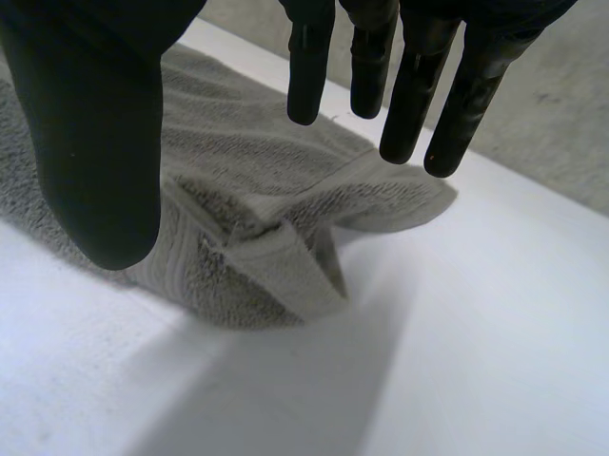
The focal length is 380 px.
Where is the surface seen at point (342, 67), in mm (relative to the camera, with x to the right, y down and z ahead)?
(69, -263, 626)

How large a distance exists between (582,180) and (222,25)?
2.131 ft

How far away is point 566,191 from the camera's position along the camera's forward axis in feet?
1.814

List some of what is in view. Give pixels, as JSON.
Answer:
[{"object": "towel", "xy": [266, 257]}]

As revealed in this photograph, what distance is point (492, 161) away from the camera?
578 mm

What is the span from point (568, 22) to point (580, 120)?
0.128m

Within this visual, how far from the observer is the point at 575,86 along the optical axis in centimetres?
50.0

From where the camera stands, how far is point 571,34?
1.577 feet

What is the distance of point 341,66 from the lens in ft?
2.053

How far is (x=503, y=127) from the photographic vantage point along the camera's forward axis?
0.557 metres

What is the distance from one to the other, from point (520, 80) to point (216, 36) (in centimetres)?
48.7

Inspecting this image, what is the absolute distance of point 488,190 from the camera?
47.3 cm

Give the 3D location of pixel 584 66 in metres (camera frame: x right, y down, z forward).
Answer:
(0.372, -0.208, 0.487)

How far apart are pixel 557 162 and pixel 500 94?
130 mm

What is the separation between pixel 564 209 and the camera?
509 millimetres
